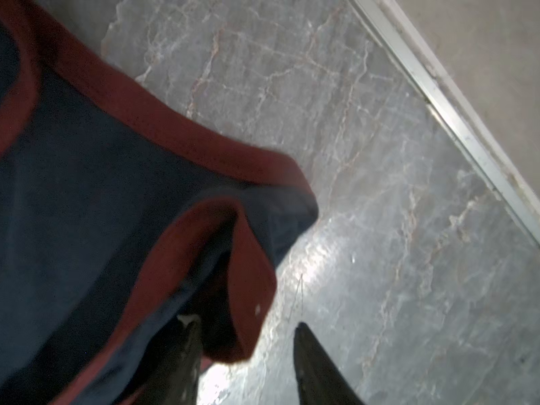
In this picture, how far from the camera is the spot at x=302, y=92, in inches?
4.6 inches
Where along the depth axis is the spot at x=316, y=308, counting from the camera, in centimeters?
14.1 centimeters
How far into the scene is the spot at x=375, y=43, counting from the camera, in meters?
0.121 meters
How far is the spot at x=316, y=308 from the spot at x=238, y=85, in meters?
0.125 meters
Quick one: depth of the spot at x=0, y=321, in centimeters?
9.6 centimeters
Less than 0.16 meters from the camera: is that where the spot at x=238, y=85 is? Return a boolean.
true
